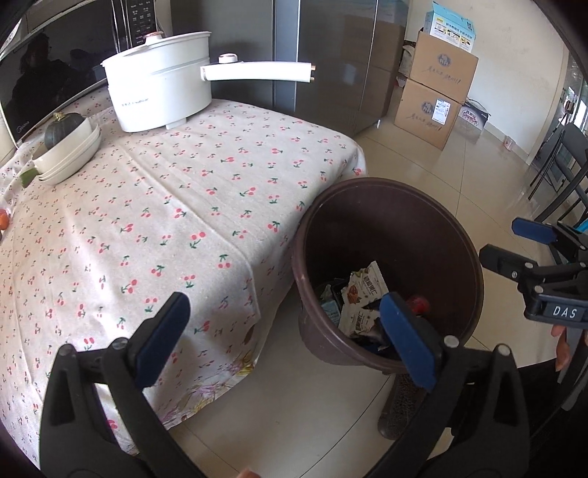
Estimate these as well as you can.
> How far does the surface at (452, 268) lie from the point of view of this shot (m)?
about 0.268 meters
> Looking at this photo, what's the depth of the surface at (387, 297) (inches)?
about 3.9 inches
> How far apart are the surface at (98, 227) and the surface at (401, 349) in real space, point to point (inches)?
about 11.9 inches
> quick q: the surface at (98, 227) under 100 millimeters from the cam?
no
